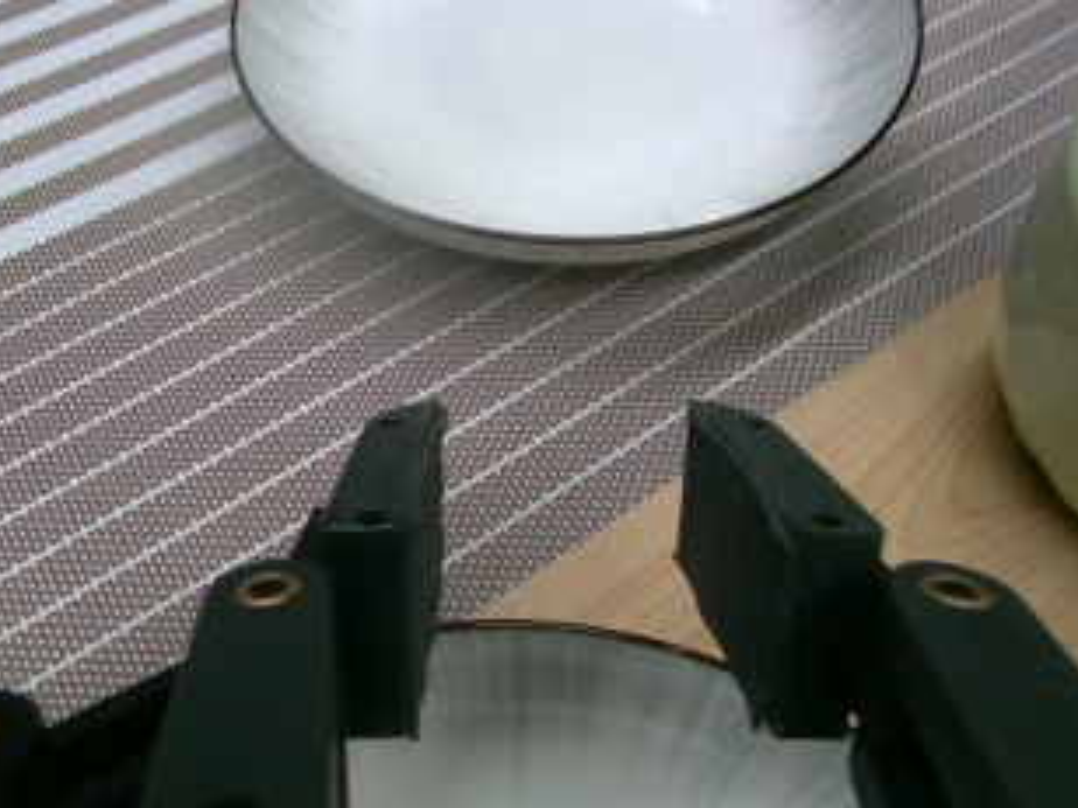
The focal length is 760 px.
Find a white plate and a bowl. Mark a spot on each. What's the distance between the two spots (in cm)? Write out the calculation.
White plate: pixel (589, 743), depth ≈ 10.5 cm
Bowl: pixel (544, 131), depth ≈ 21.2 cm
Gap in the image plane ≈ 12.6 cm
Depth gap = 21.2 - 10.5 = 10.7 cm
Straight-line distance = √(gap in the image plane² + depth gap²) = √(12.6² + 10.7²) = 16.5 cm
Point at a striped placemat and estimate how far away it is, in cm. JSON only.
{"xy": [110, 327], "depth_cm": 19.3}
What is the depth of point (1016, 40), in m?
0.233
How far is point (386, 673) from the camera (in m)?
0.077
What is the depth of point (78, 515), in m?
0.170
